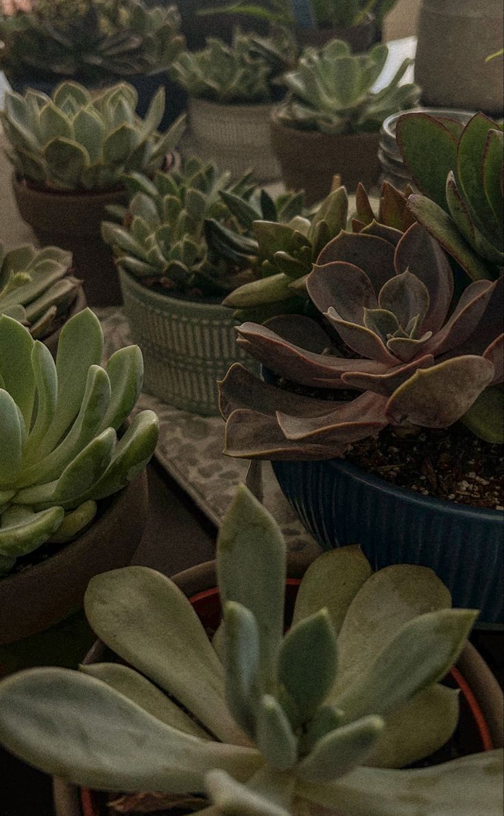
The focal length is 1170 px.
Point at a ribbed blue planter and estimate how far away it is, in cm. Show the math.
Position in the image: (402, 528)
Edges: (273, 469), (502, 575)
Span in pixels = sqrt((502 - 273)^2 + (575 - 469)^2) = 252 px
Real span: about 12.1 cm
Distance = focal length * real span / span in pixels = 1170 * 12.1 / 252 = 56.2 cm
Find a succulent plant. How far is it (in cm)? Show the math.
Position in the image: (295, 246)
Edges: (223, 302), (401, 192)
Span in pixels = sqrt((401 - 223)^2 + (302 - 192)^2) = 209 px
Real span: about 11.2 cm
Distance = focal length * real span / span in pixels = 1170 * 11.2 / 209 = 62.7 cm
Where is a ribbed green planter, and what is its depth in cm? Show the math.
Position in the image: (182, 345)
Edges: (121, 270), (217, 414)
Span in pixels = sqrt((217 - 121)^2 + (414 - 270)^2) = 173 px
Real span: about 11.6 cm
Distance = focal length * real span / span in pixels = 1170 * 11.6 / 173 = 78.5 cm
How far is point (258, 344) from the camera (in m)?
0.560
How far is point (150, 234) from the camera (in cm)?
78.7
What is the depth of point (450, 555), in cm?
55.7
